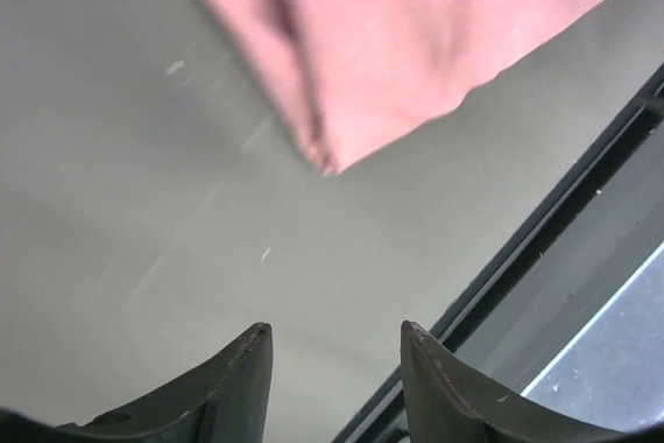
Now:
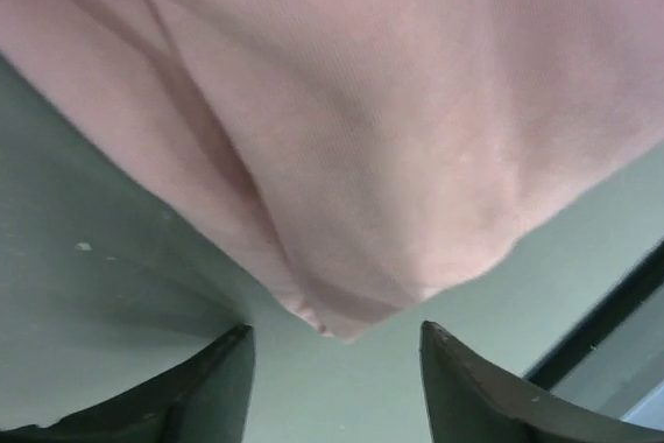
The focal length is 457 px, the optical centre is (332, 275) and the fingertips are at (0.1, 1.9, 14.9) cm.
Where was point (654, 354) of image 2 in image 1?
[592, 271]
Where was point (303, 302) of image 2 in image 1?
[312, 135]
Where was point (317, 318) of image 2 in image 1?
[321, 154]
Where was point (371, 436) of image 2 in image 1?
[360, 304]
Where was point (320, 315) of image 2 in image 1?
[324, 150]
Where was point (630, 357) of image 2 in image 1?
[572, 269]
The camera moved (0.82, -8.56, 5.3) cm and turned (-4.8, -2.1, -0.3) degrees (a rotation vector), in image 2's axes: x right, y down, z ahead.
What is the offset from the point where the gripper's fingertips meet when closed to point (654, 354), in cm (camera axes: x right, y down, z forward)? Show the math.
Same point in image 1: (592, 271)
Lens distortion: small
With the camera's turn undone = (592, 271) rotated by (4.8, 2.1, 0.3) degrees = (616, 234)
Shift in y = 234 - 354 = -120 px
Pixels from centre = 234 - 275 = -41 px
Depth = (focal length · move down - pixels from centre · move ahead) / shift = (457 · (-8.56) - (-41) · 5.3) / (-120) = (-3911.92 - (-217.3)) / (-120) = -3694.62 / (-120) = 30.8 cm
Right of the camera ≈ 22.0 cm
Down from the camera ≈ 5.4 cm
Offset = (right, down, depth) - fingertips = (22.0, 5.4, 30.8) - (0.1, 1.9, 14.9) = (21.9, 3.5, 15.9) cm
Between the fingers? no
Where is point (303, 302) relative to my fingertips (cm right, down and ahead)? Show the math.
Same point in image 1: (312, 135)
Lens distortion: small
With the camera's turn undone = (312, 135) rotated by (4.8, 2.1, 0.3) degrees = (329, 92)
Shift in y = 92 - 302 = -210 px
Pixels from centre = 92 - 275 = -183 px
Depth = (focal length · move down - pixels from centre · move ahead) / shift = (457 · (-8.56) - (-183) · 5.3) / (-210) = (-3911.92 - (-969.9)) / (-210) = -2942.02 / (-210) = 14.0 cm
Right of the camera = (x - centre x) · depth / focal length = (303 - 332) · 14.0 / 457 = -0.9 cm
Down from the camera = (y - centre y) · depth / focal length = (302 - 275) · 14.0 / 457 = 0.8 cm
Offset = (right, down, depth) - fingertips = (-0.9, 0.8, 14.0) - (0.1, 1.9, 14.9) = (-1.0, -1.1, -0.9) cm
Between the fingers? maybe
